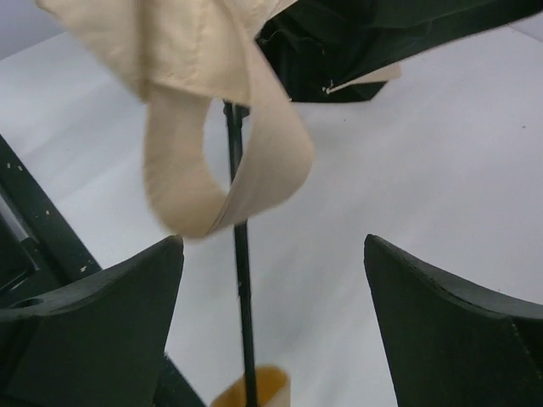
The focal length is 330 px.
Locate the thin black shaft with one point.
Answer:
[243,280]

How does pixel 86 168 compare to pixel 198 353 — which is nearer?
pixel 198 353

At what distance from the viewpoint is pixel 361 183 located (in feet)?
1.280

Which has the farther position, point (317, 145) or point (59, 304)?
point (317, 145)

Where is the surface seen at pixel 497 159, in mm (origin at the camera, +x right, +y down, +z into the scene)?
(276, -57, 407)

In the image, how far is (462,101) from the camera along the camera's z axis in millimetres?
459

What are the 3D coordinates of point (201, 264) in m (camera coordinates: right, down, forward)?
(-0.076, 0.061, 0.341)

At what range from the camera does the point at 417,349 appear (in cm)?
9.7

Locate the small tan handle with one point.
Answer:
[272, 382]

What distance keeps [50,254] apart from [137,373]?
0.313m

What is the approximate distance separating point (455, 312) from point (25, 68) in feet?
2.066

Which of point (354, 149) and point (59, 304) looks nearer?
point (59, 304)

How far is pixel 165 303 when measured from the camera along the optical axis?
129 millimetres

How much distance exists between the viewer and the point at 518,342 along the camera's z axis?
5.7 cm

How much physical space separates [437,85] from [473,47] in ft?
0.379

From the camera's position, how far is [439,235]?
35.6cm

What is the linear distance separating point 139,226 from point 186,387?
0.563ft

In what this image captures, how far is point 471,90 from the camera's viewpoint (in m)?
0.470

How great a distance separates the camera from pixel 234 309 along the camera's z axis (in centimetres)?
31.8
